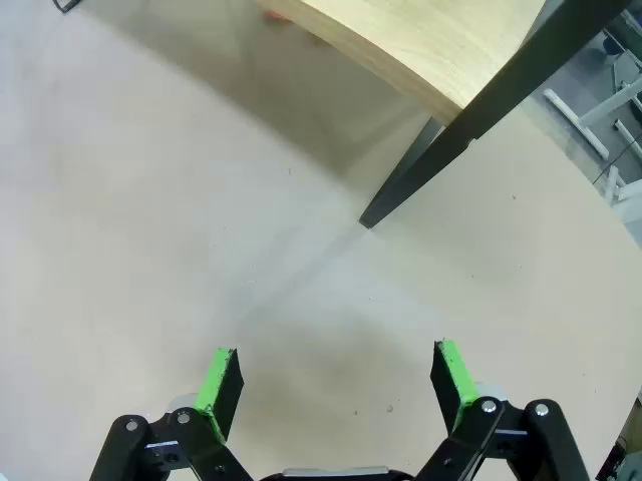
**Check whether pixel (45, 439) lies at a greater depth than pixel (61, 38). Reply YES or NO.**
NO

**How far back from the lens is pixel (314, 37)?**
Approx. 29.3 cm

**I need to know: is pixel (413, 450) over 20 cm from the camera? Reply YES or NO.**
YES

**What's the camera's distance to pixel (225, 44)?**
Approx. 28.1 cm

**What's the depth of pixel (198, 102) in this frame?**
Approx. 26.9 cm

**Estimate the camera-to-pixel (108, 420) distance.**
Approx. 22.3 cm

